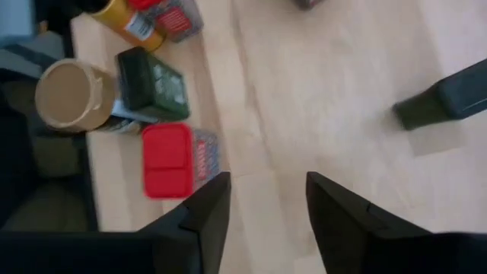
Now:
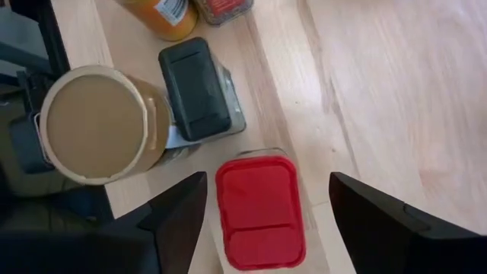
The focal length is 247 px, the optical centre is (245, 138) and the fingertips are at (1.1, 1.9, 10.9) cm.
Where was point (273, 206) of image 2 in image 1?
[174, 155]
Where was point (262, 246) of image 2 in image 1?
[164, 181]
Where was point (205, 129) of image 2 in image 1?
[138, 103]
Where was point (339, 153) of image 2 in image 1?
[255, 138]
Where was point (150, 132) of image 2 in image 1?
[96, 97]
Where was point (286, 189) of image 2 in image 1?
[182, 145]
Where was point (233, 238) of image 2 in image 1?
[148, 175]
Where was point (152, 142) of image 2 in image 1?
[96, 104]
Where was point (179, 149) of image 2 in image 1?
[127, 120]
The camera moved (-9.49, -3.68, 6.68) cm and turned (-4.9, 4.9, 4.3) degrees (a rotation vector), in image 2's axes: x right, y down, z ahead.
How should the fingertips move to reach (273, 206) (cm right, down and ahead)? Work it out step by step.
Same point in image 1: (174, 155)
Lens distortion: small
Corrected for the turn = (174, 155) rotated by (4.9, -4.9, -4.3) degrees = (152, 140)
Disparity in x = 152 − 273 = -121 px
Pixels from centre = 152 − 245 = -93 px
Depth = (focal length × move right − pixels from centre × move ahead) / disparity = (247 × (-9.49) − (-93) × 6.68) / (-121) = (-2344.03 − (-621.24)) / (-121) = -1722.79 / (-121) = 14.2 cm
Right of the camera = (x − centre x) × depth / focal length = (273 − 245) × 14.2 / 247 = 1.6 cm
Down from the camera = (y − centre y) × depth / focal length = (206 − 138) × 14.2 / 247 = 3.9 cm
From the fingertips = (right, down, depth) − fingertips = (1.6, 3.9, 14.2) − (1.1, 1.9, 10.9) = (0.5, 2.0, 3.3) cm
Between the fingers? no
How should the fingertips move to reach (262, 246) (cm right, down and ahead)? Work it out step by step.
Same point in image 1: (164, 181)
Lens distortion: small
Corrected for the turn = (164, 181) rotated by (4.9, -4.9, -4.3) degrees = (144, 167)
Disparity in x = 144 − 262 = -118 px
Pixels from centre = 144 − 245 = -101 px
Depth = (focal length × move right − pixels from centre × move ahead) / disparity = (247 × (-9.49) − (-101) × 6.68) / (-118) = (-2344.03 − (-674.68)) / (-118) = -1669.35 / (-118) = 14.1 cm
Right of the camera = (x − centre x) × depth / focal length = (262 − 245) × 14.1 / 247 = 1.0 cm
Down from the camera = (y − centre y) × depth / focal length = (246 − 138) × 14.1 / 247 = 6.2 cm
From the fingertips = (right, down, depth) − fingertips = (1.0, 6.2, 14.1) − (1.1, 1.9, 10.9) = (-0.1, 4.3, 3.2) cm
Between the fingers? no
